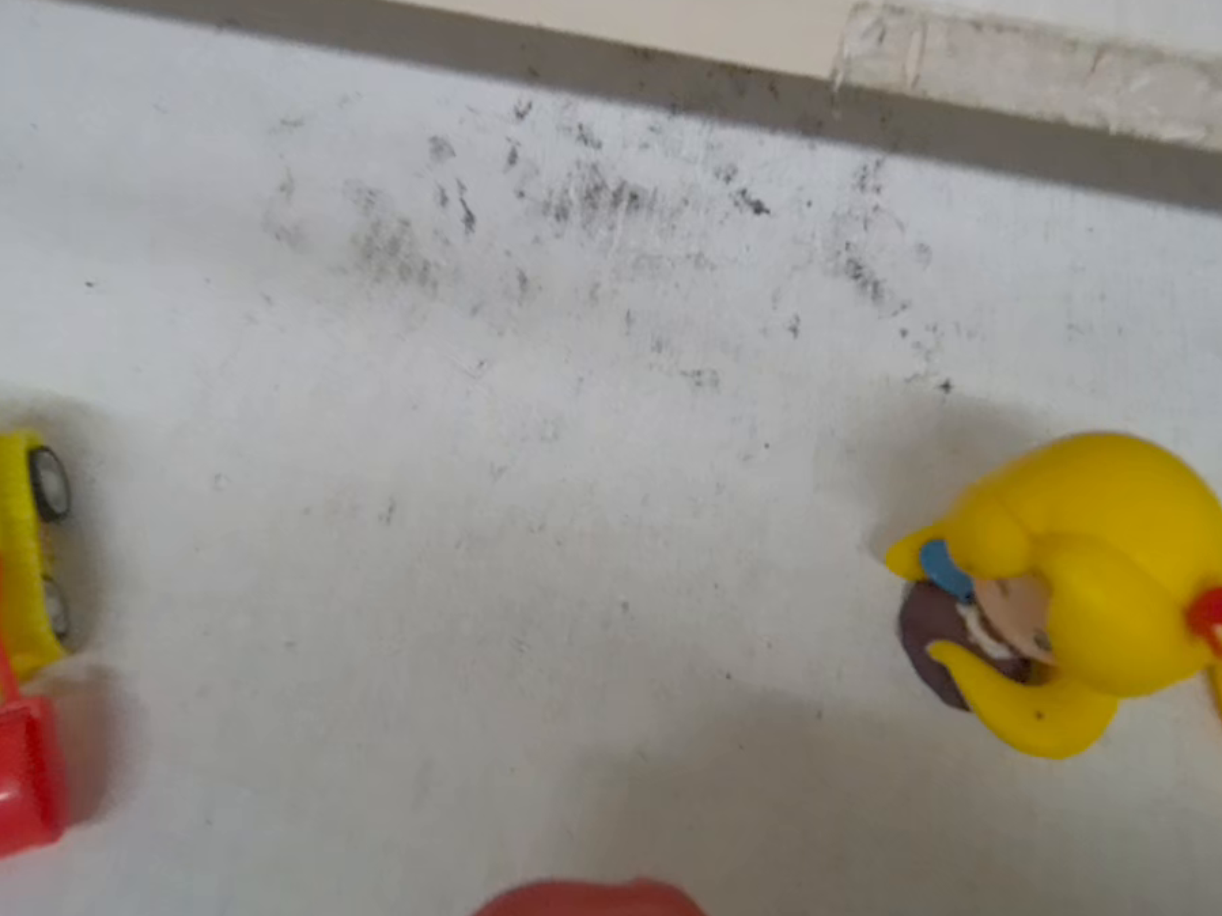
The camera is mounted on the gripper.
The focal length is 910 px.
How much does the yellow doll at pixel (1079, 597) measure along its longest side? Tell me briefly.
close to 5.2 cm

